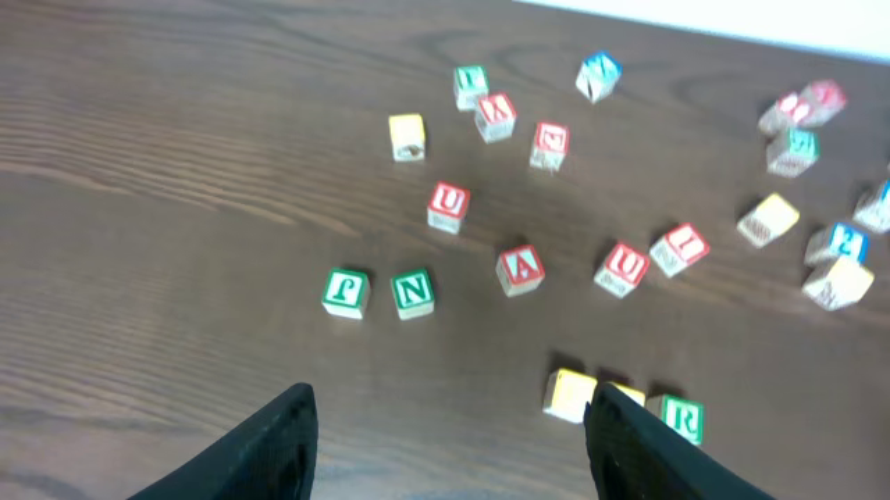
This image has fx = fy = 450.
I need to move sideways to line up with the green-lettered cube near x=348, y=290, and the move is 8 centimetres to the left.
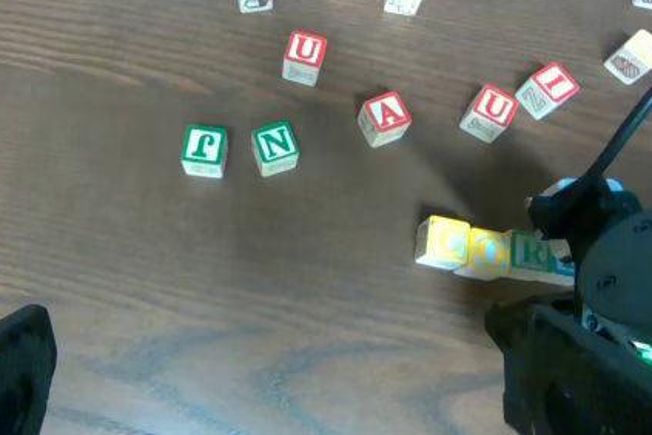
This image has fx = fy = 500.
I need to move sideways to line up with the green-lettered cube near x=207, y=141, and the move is 5 centimetres to the left.
